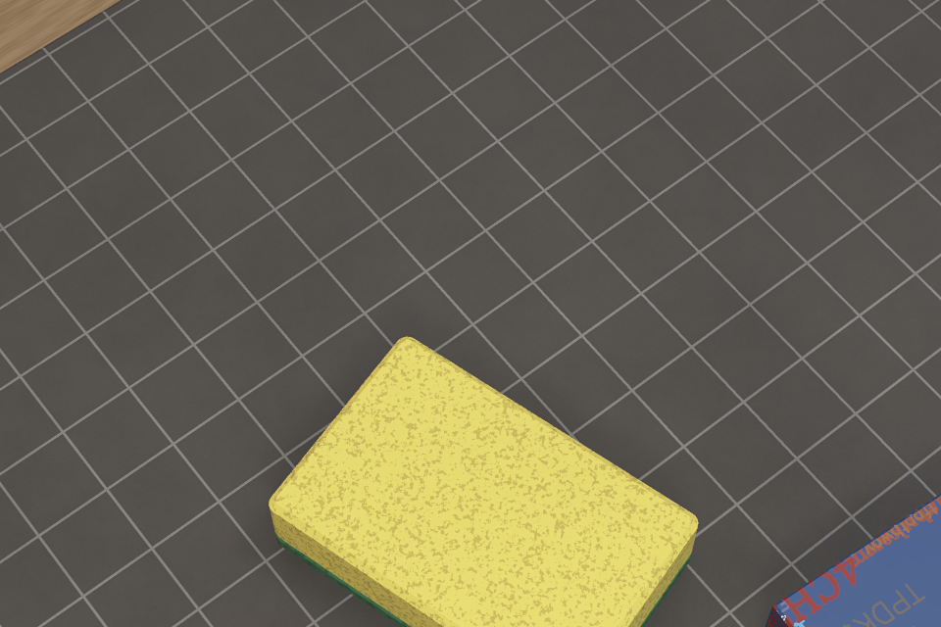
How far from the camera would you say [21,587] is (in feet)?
2.008

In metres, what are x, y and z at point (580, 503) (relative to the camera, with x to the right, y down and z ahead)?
(0.031, 0.054, 0.592)

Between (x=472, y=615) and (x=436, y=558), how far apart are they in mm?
20

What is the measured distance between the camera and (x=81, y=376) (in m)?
0.644

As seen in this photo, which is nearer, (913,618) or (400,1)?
(913,618)

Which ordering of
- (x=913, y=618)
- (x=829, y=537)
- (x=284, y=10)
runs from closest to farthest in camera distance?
(x=913, y=618) → (x=829, y=537) → (x=284, y=10)

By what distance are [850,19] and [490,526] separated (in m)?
0.232

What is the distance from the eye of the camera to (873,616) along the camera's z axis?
1.896 ft

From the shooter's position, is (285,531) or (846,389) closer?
(285,531)

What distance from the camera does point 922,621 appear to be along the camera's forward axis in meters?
0.577

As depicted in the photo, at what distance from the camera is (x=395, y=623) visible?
0.605 metres

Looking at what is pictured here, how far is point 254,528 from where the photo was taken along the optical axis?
0.620 metres

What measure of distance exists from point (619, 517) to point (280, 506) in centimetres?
9.5

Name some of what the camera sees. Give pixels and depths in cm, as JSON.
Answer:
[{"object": "sponge", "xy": [475, 509], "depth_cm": 59.1}]

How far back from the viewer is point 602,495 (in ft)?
1.946

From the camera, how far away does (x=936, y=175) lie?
2.219ft

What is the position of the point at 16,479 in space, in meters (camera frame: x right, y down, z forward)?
(-0.136, 0.050, 0.628)

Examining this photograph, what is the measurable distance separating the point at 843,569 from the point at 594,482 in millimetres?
73
